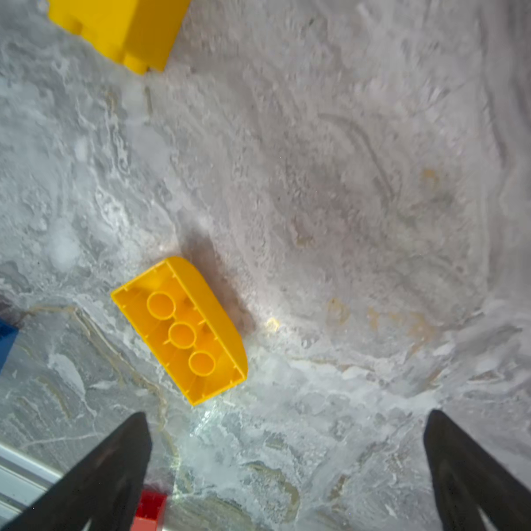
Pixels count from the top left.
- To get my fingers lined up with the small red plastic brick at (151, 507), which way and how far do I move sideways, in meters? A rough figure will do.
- Close to 0.08 meters to the left.
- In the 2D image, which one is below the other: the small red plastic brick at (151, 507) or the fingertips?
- In the 2D image, the small red plastic brick at (151, 507) is below the fingertips.
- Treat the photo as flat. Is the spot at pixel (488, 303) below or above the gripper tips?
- The spot at pixel (488, 303) appears above the gripper tips in the photo.
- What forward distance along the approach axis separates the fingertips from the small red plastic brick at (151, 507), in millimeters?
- About 41 millimeters, forward only.
